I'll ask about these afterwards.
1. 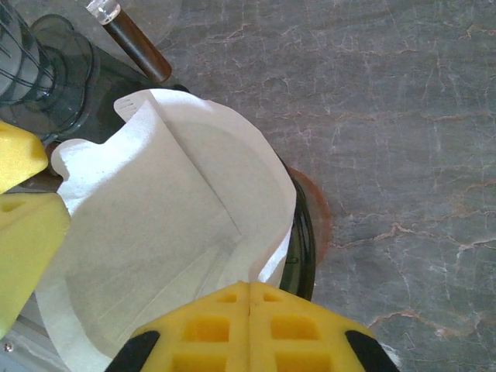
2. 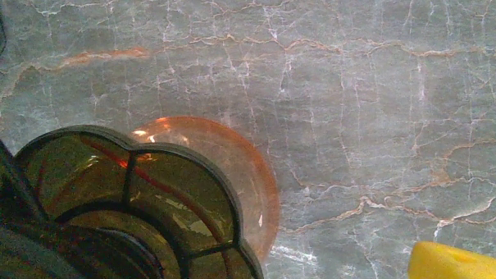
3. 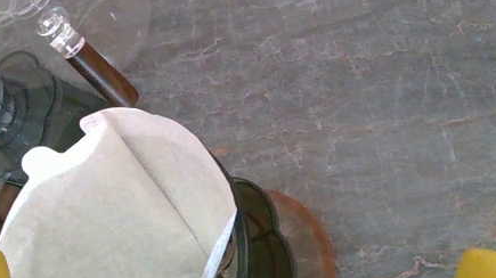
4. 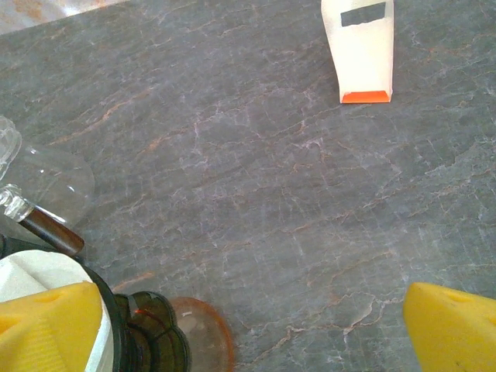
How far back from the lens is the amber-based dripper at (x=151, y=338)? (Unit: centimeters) 20.3
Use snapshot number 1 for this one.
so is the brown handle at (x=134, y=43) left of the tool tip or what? yes
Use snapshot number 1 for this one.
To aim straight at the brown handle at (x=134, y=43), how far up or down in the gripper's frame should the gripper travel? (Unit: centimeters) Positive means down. -6.8
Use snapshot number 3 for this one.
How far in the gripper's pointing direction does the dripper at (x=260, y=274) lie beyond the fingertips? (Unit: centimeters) 9.0
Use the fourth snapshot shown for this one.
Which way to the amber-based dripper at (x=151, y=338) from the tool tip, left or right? left
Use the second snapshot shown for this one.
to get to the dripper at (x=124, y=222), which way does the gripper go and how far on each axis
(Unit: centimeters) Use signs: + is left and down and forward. (4.5, -0.3, 1.1)
